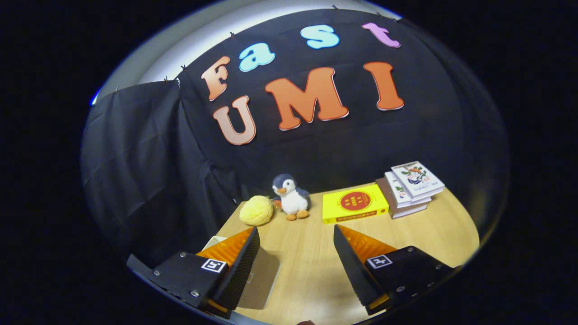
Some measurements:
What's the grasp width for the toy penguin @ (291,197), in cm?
About 11.9 centimetres across.

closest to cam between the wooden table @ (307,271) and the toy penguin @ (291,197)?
The wooden table, it seems.

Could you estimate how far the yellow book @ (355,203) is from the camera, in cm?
Its depth is about 54.3 centimetres.

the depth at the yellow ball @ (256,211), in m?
It's 0.601 metres away.

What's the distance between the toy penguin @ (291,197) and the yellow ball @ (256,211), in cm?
I'd say 16.8 centimetres.

